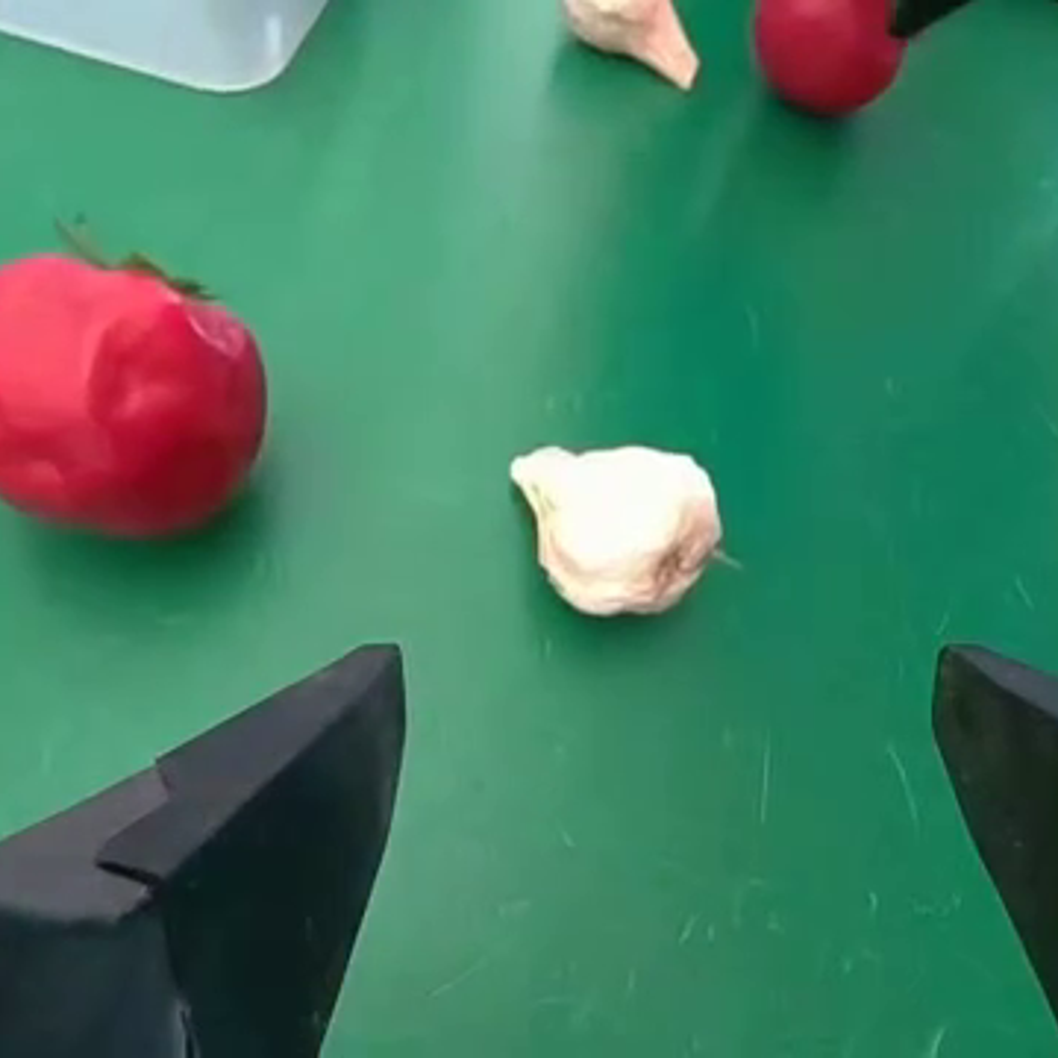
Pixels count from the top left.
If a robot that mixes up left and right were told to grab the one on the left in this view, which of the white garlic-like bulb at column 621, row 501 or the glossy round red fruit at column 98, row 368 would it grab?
The white garlic-like bulb
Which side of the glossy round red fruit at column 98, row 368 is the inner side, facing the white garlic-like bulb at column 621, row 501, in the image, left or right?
Right
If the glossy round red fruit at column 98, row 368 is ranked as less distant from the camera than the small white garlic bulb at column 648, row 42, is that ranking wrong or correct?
Correct
